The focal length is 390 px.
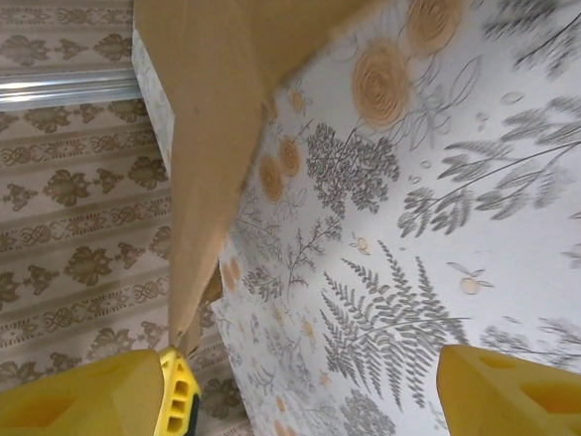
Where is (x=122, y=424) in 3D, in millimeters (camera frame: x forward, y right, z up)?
(75, -33, -40)

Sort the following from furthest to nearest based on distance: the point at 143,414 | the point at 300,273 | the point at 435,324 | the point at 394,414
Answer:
the point at 300,273 > the point at 394,414 > the point at 435,324 > the point at 143,414

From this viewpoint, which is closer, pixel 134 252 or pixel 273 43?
pixel 273 43

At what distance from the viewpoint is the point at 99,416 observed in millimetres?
67

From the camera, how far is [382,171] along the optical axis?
0.664 feet

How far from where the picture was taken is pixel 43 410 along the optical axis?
0.07 metres

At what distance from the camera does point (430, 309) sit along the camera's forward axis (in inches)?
7.75

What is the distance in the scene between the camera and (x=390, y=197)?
203 millimetres

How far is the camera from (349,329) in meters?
0.27

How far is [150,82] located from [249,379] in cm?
46.9

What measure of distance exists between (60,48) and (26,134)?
6.23 inches

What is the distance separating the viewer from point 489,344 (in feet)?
0.56

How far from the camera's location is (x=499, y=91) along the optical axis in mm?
139

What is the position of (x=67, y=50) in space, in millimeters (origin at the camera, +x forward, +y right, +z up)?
(642, -370, 278)

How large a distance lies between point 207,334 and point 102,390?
64.7 centimetres

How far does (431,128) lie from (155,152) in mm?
665

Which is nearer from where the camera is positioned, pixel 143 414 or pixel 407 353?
pixel 143 414

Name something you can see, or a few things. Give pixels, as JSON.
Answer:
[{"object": "box", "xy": [214, 101]}]
